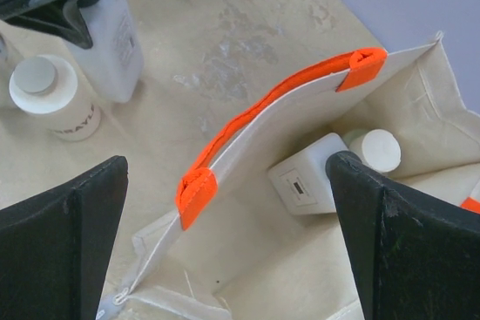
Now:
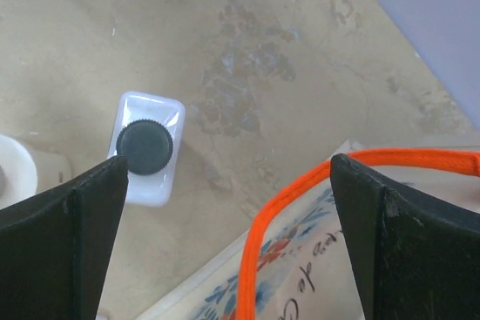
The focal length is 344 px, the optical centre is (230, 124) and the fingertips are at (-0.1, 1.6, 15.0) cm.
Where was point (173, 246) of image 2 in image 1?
[171, 179]
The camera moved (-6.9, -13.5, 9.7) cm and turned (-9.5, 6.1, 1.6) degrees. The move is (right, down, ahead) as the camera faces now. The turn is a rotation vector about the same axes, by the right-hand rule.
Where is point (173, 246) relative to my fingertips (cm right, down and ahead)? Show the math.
Same point in image 1: (171, 179)
Lens distortion: small
Without the rotation = (171, 179) rotated by (9.5, -6.1, -1.6) degrees = (134, 124)
Parallax in y = 124 - 246 = -122 px
Pixels from centre = 124 - 124 = 0 px
Depth = (focal length * move down - pixels from centre * move ahead) / parallax = (344 * (-13.5) - 0 * 9.7) / (-122) = (-4644 - 0) / (-122) = -4644 / (-122) = 38.1 cm
Right of the camera = (x - centre x) * depth / focal length = (173 - 230) * 38.1 / 344 = -6.3 cm
Down from the camera = (y - centre y) * depth / focal length = (246 - 124) * 38.1 / 344 = 13.5 cm
From the fingertips = (right, down, depth) - fingertips = (-6.3, 13.5, 38.1) - (-0.1, 1.6, 15.0) = (-6.2, 11.9, 23.1) cm
If I closed now, would that point be between the fingertips? no
